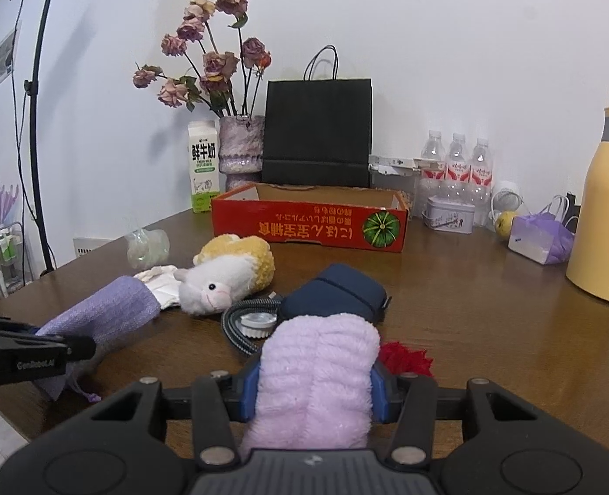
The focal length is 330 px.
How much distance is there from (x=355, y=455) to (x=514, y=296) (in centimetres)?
41.4

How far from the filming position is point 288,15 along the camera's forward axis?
73.9cm

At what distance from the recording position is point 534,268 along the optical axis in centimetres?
46.9

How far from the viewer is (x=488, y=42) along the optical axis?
24.51 inches

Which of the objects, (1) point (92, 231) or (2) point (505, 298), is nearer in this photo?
(2) point (505, 298)

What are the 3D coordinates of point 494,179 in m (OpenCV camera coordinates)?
(0.487, -0.189, 0.730)

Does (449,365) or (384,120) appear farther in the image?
(384,120)

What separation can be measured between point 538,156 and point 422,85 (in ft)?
1.170

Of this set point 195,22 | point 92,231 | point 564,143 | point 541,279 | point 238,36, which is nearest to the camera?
point 541,279

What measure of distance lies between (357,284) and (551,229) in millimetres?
466

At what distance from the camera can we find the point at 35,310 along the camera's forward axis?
306 mm

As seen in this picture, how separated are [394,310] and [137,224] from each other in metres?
1.040

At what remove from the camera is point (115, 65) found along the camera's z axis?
0.913m

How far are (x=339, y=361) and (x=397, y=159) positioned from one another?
2.094 ft

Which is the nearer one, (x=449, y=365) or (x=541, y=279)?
(x=449, y=365)

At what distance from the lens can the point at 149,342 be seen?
0.264 m

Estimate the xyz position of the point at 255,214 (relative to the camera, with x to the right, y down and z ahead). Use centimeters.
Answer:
(-8.1, -5.5, 53.6)

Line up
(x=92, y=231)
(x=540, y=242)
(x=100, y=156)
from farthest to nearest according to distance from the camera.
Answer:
(x=92, y=231) > (x=100, y=156) > (x=540, y=242)

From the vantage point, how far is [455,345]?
10.53 inches

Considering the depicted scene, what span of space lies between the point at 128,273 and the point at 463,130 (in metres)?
0.793

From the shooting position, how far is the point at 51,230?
4.094 feet

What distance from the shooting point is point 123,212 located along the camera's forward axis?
3.553 ft

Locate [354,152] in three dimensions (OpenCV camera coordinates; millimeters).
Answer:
(110, -214, 705)
